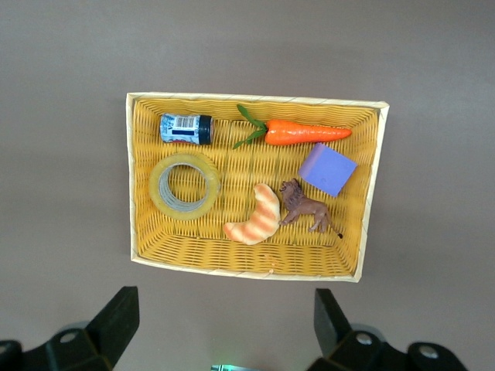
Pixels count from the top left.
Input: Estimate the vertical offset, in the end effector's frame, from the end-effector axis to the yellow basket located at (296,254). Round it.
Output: 10 cm down
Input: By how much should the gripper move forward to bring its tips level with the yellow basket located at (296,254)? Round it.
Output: roughly 36 cm
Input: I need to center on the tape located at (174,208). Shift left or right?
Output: left
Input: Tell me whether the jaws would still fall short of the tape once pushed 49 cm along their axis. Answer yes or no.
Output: no
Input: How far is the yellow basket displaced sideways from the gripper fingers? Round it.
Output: 10 cm to the right
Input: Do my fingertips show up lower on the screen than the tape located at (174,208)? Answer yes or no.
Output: yes
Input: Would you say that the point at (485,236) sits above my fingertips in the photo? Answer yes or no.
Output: yes
